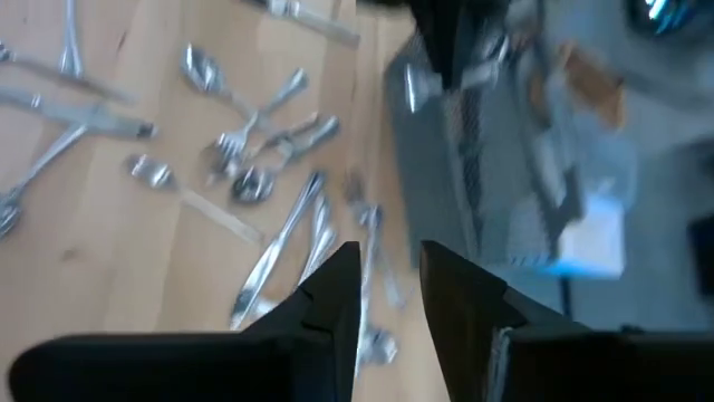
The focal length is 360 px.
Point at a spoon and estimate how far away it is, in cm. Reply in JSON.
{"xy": [251, 190], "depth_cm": 43.0}
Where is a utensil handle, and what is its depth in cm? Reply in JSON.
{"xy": [192, 199], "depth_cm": 40.8}
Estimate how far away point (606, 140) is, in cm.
172.0
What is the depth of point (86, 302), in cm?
35.1
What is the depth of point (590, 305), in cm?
178.3
